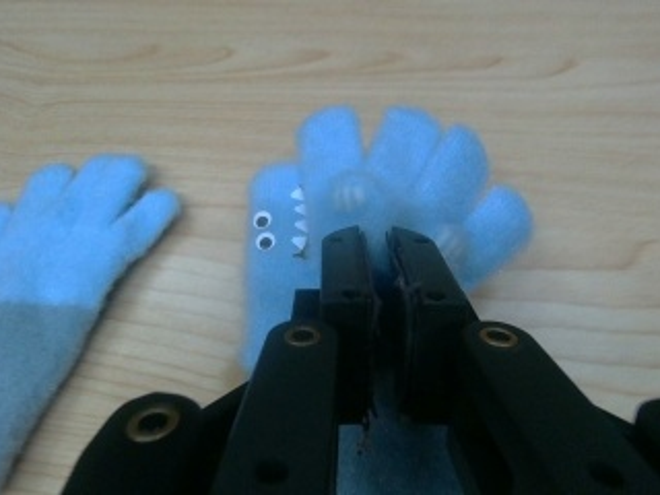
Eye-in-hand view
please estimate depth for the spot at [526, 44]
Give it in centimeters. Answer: 21.7 centimeters
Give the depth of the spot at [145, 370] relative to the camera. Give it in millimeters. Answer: 152 millimeters
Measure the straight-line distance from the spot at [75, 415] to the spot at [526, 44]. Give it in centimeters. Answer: 24.7 centimeters
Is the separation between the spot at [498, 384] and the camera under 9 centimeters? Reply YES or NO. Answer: YES
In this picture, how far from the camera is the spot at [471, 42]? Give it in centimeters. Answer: 22.1 centimeters
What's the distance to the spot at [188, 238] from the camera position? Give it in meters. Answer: 0.177 meters
